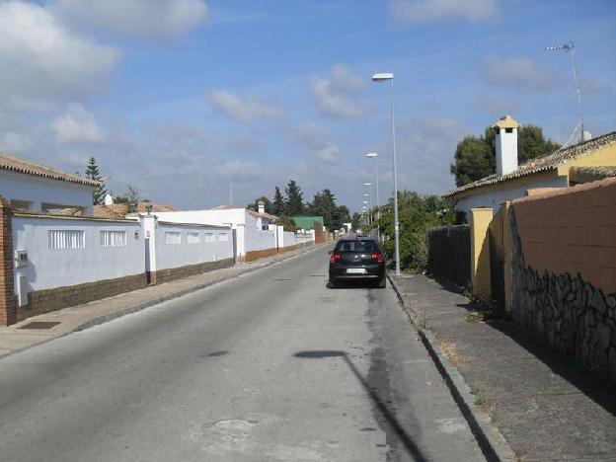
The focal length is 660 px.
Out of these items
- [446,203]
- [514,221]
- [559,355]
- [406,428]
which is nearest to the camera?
[406,428]

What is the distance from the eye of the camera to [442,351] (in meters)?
9.03

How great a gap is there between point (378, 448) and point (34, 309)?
1052 centimetres

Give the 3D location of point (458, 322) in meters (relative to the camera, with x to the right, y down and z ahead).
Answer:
(2.67, 1.62, 11.78)

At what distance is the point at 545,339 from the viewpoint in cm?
907

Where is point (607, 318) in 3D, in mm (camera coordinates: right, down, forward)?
(2979, 869, 6608)

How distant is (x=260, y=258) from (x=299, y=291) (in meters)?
25.7

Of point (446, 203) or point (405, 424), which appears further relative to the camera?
point (446, 203)

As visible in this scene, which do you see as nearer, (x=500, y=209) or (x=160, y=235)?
(x=500, y=209)

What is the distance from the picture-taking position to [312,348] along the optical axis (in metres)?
10.2

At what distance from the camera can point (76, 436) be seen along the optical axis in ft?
19.0

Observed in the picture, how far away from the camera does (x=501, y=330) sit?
10.6 meters

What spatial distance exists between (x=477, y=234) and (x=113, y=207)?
36.4 meters

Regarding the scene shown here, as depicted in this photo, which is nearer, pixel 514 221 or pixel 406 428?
pixel 406 428

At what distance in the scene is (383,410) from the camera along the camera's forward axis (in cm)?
661

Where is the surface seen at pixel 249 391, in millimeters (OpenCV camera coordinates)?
(-656, 1793, 7425)

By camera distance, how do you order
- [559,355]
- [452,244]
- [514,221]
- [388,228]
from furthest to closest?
[388,228] > [452,244] > [514,221] > [559,355]

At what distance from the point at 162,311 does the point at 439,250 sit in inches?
412

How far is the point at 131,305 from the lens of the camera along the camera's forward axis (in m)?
16.1

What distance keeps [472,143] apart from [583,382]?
5237 cm

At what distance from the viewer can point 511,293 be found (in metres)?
11.4

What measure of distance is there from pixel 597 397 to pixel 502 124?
26931 mm

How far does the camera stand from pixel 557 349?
8448 mm
